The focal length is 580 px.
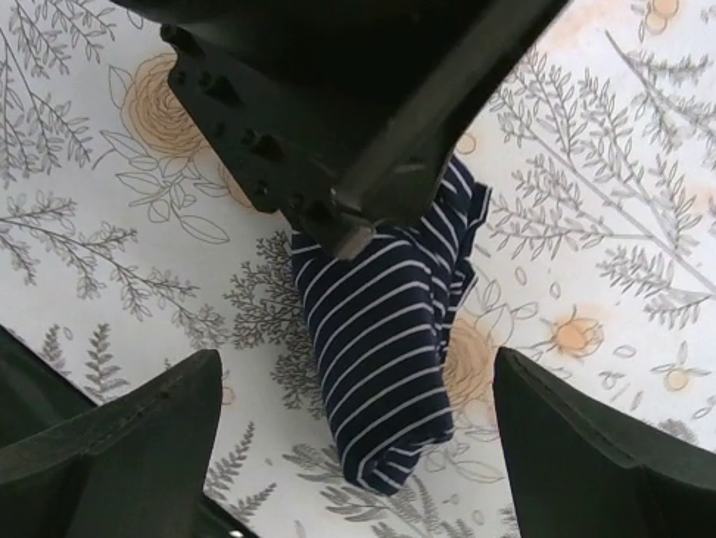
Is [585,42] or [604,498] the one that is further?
[585,42]

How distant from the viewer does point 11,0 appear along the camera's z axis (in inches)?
8.74

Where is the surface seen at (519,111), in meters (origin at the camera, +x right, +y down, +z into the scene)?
(0.063, -0.061, 0.227)

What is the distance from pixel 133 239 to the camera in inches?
9.08

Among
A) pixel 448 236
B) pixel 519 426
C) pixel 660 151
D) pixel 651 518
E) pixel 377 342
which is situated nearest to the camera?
pixel 651 518

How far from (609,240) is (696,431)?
9.1 cm

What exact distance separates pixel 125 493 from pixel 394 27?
0.290ft

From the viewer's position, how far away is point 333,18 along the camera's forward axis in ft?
0.31

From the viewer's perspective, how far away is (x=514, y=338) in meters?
0.23

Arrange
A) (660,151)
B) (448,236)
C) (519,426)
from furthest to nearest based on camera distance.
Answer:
(660,151) > (448,236) > (519,426)

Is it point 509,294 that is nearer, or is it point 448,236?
point 448,236

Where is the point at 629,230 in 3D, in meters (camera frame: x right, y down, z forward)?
(0.109, -0.015, 0.232)

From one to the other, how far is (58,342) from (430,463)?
16.1 centimetres

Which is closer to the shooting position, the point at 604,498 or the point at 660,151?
the point at 604,498

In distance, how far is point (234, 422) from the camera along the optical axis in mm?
238

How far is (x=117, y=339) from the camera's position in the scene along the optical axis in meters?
0.23

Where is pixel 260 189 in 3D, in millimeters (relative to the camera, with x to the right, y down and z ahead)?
(-21, -17, 128)

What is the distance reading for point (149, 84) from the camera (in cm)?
22.5

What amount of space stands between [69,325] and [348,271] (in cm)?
12.6

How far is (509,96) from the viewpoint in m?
0.23

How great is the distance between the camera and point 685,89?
0.23 metres

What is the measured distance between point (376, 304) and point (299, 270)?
0.03m

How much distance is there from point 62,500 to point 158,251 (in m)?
0.17
